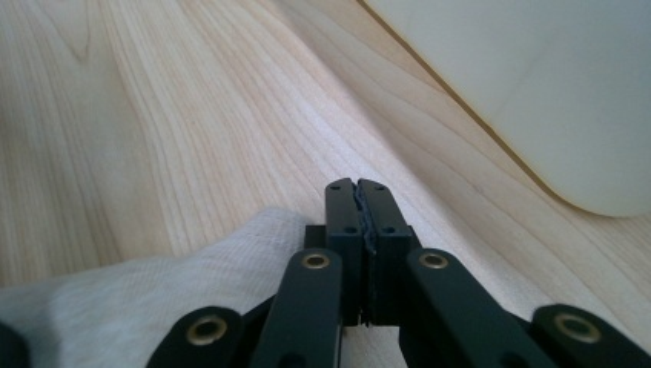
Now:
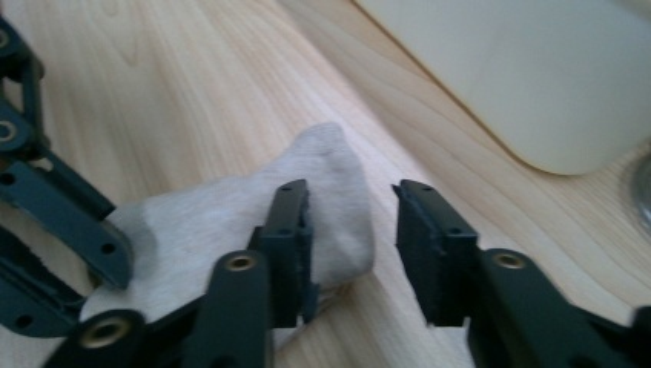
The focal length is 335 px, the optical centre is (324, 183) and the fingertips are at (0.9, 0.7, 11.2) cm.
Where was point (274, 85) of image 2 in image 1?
[258, 92]
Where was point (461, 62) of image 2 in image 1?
[488, 74]
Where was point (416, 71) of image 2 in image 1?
[429, 80]
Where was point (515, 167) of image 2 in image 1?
[549, 204]
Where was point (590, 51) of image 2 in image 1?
out of view
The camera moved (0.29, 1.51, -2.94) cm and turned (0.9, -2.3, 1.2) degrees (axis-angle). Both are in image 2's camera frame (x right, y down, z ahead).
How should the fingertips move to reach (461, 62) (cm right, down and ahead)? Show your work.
Same point in image 1: (488, 74)
Lens distortion: small
Corrected for the turn = (488, 74) rotated by (-0.9, 2.3, -1.2) degrees = (502, 74)
Disparity in x = 502 - 461 = 41 px
Pixels from centre = 502 - 324 = 178 px
Depth = (focal length * move right - pixels from centre * move ahead) / disparity = (335 * 0.29 - 178 * (-2.94)) / 41 = (97.15 - (-523.32)) / 41 = 620.47 / 41 = 15.1 cm
Right of the camera = (x - centre x) * depth / focal length = (461 - 324) * 15.1 / 335 = 6.2 cm
Down from the camera = (y - centre y) * depth / focal length = (62 - 183) * 15.1 / 335 = -5.5 cm
From the fingertips = (right, down, depth) - fingertips = (6.2, -5.5, 15.1) - (0.9, 0.7, 11.2) = (5.3, -6.2, 3.9) cm
Between the fingers? no
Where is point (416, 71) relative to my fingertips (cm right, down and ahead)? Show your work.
Same point in image 1: (429, 80)
Lens distortion: small
Corrected for the turn = (429, 80) rotated by (-0.9, 2.3, -1.2) degrees = (441, 82)
Disparity in x = 441 - 416 = 25 px
Pixels from centre = 441 - 324 = 117 px
Depth = (focal length * move right - pixels from centre * move ahead) / disparity = (335 * 0.29 - 117 * (-2.94)) / 25 = (97.15 - (-343.98)) / 25 = 441.13 / 25 = 17.6 cm
Right of the camera = (x - centre x) * depth / focal length = (416 - 324) * 17.6 / 335 = 4.8 cm
Down from the camera = (y - centre y) * depth / focal length = (71 - 183) * 17.6 / 335 = -5.9 cm
From the fingertips = (right, down, depth) - fingertips = (4.8, -5.9, 17.6) - (0.9, 0.7, 11.2) = (3.9, -6.6, 6.4) cm
Between the fingers? no
